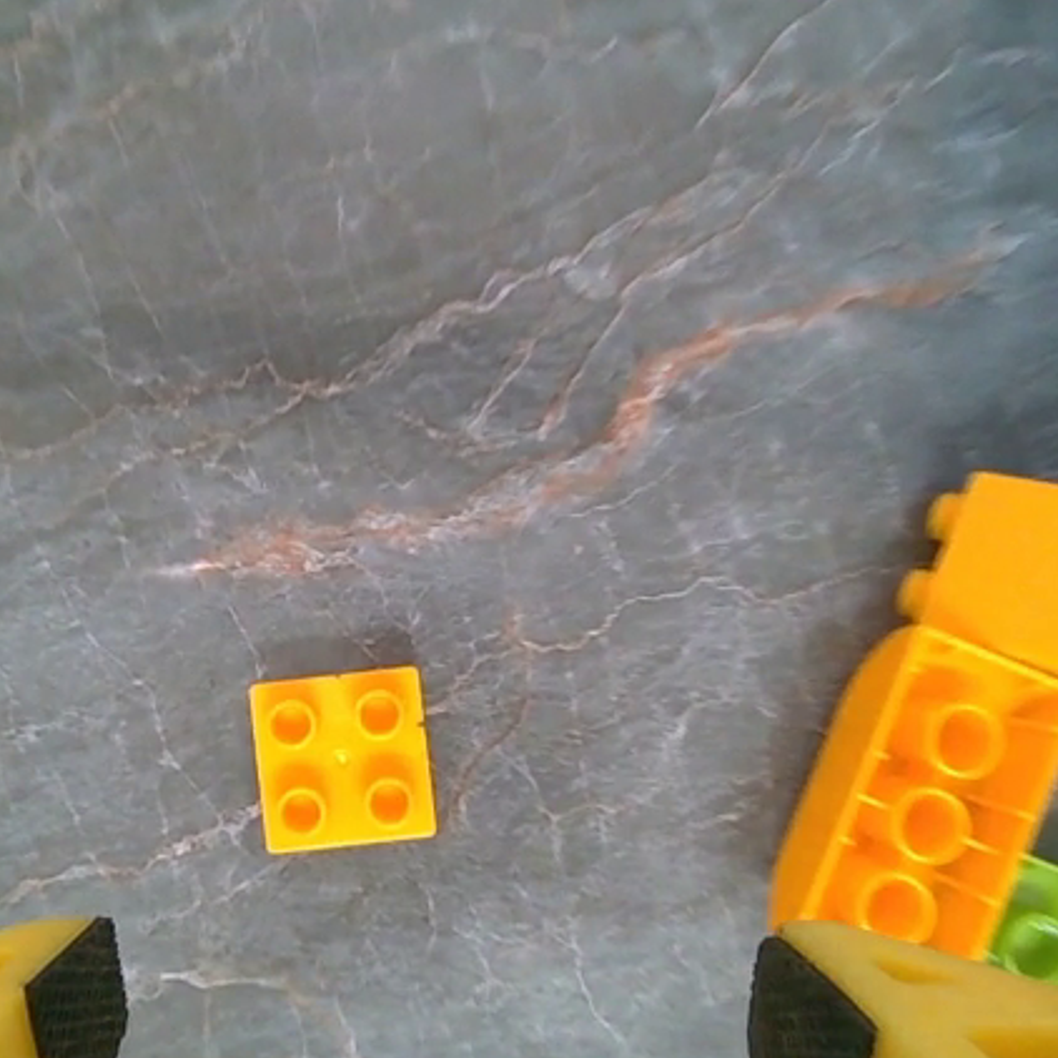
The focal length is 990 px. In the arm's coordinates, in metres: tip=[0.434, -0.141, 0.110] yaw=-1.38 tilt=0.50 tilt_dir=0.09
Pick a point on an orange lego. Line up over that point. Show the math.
Orange lego: pixel (344, 760)
Going straight down, the gripper lands at: (416, 811)
Gap right in the picture ≈ -0.012 m
Gap up in the picture ≈ 0.010 m
Picture right, in the arm's axes = (cos(yaw), sin(yaw)) = (cos(-1.38), sin(-1.38)) = (0.190, -0.982)
Picture up, in the arm's axes = (-sin(yaw), cos(yaw)) = (0.982, 0.190)
Move = gap right × picture right + gap up × picture up = -0.012 × (0.190, -0.982) + 0.010 × (0.982, 0.190) = (0.008, 0.014) m
Target = tip + move = (0.434, -0.141) + (0.008, 0.014) = (0.442, -0.127) m
Distance to move = √(0.008² + 0.014²) = 0.016 m
Lined up already (within 0.02 m)? 0.016 < 0.02, so yes
